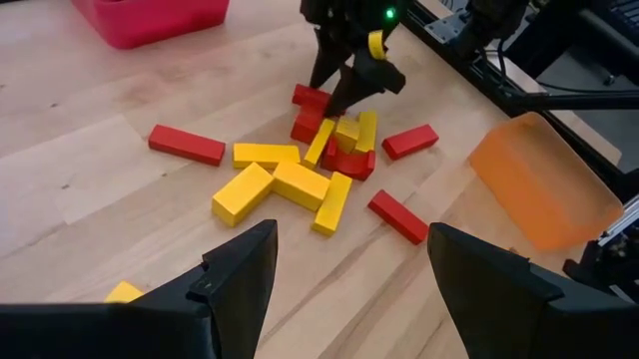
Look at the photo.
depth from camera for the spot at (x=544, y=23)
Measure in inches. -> around 39.9 in
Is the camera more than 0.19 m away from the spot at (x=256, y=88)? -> yes
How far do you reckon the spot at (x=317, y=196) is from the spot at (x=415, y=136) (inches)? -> around 7.9 in
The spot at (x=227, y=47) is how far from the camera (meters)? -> around 0.458 m
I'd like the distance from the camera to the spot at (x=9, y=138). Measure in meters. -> around 0.307 m
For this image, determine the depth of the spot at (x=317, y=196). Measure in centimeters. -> around 34.5 cm
